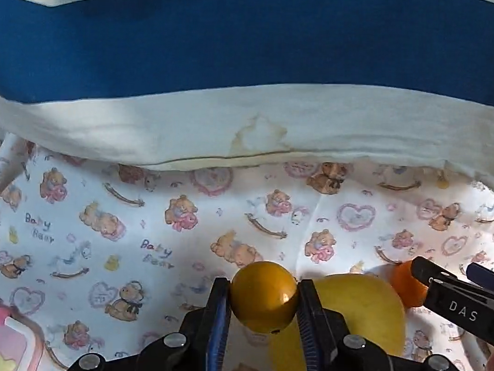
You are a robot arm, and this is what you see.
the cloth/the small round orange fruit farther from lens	the cloth
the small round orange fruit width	2.6 cm
